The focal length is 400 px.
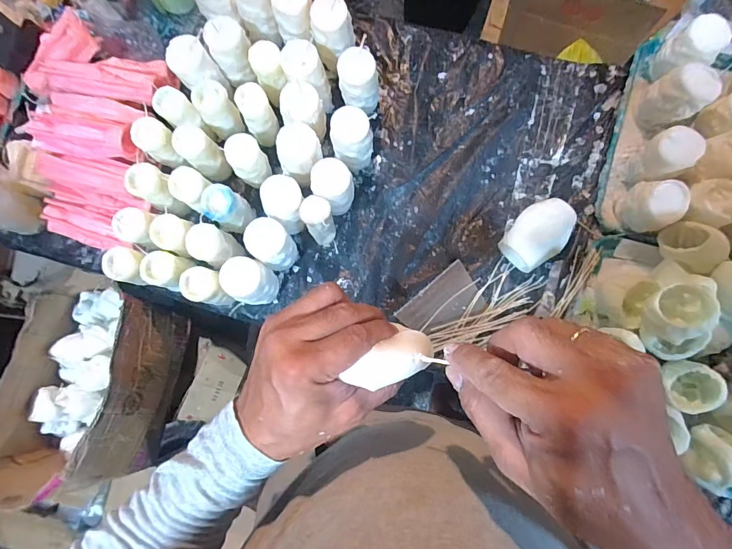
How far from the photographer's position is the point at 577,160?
0.664 meters

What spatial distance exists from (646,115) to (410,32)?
1.383 ft

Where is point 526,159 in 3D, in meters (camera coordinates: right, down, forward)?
(0.278, -0.198, 0.674)

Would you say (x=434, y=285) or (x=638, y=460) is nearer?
(x=638, y=460)

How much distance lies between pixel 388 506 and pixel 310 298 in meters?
0.145

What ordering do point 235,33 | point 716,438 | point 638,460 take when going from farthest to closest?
point 235,33
point 716,438
point 638,460

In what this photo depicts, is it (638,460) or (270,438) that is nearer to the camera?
(638,460)

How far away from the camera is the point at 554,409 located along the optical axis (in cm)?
17.5

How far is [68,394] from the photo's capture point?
796 mm

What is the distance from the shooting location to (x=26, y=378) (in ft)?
2.553

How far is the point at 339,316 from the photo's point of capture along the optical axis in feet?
0.867

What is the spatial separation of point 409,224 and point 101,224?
518 millimetres

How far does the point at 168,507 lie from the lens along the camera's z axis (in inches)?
10.71

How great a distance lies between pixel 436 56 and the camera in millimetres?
703

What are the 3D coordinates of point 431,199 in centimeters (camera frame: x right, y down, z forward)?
(11.4, -12.9, 67.6)

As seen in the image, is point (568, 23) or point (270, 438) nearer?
point (270, 438)

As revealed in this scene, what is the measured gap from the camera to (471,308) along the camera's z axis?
25.57 inches

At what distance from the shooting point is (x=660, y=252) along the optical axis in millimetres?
576

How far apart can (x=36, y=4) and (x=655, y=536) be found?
1.137m

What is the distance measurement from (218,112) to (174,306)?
41.7 centimetres

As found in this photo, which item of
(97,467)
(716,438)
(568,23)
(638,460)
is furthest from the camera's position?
(568,23)

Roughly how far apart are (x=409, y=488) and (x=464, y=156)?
0.562 meters

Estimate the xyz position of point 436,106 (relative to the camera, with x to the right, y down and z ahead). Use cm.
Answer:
(12.5, -29.3, 69.4)
